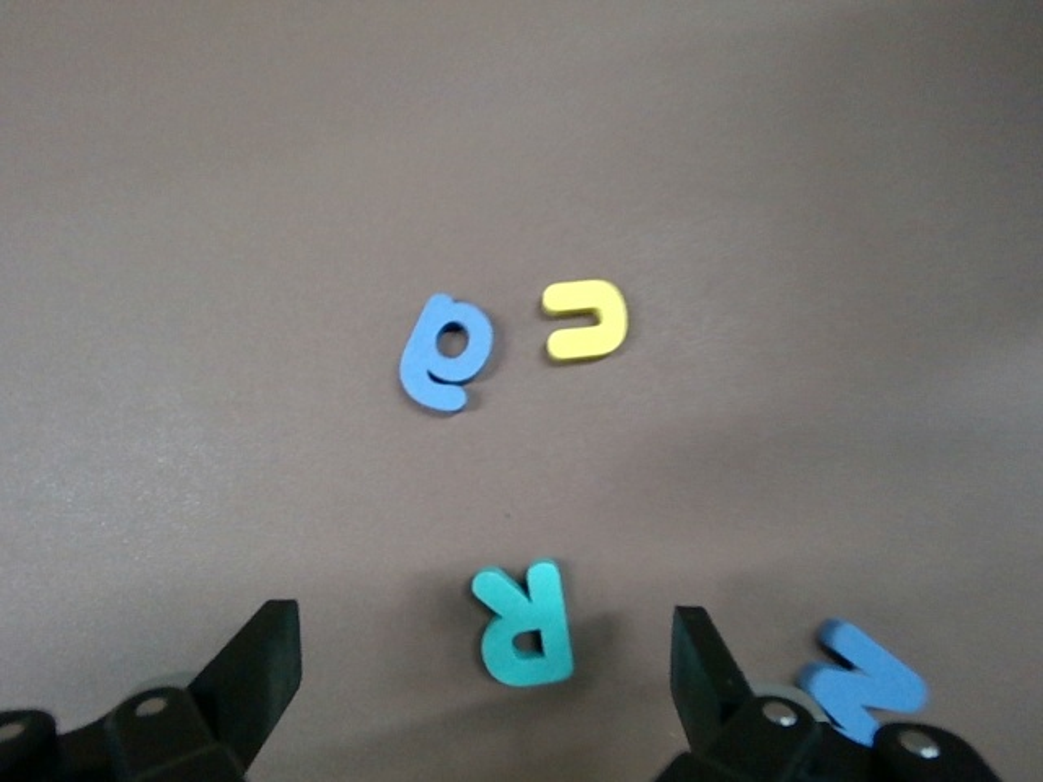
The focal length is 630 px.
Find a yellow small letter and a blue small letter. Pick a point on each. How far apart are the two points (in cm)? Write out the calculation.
Yellow small letter: at (613, 316), depth ≈ 19.0 cm
Blue small letter: at (442, 352), depth ≈ 19.5 cm
Difference across the image ≈ 5.3 cm
Depth difference = 19.5 - 19.0 = 0.5 cm
Straight-line distance = √(difference across the image² + depth difference²) = √(5.3² + 0.5²) = 5.3 cm
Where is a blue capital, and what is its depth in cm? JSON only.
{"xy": [864, 683], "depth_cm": 18.2}
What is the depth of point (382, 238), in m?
0.20
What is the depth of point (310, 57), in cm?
20.6
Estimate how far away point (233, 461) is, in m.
0.19
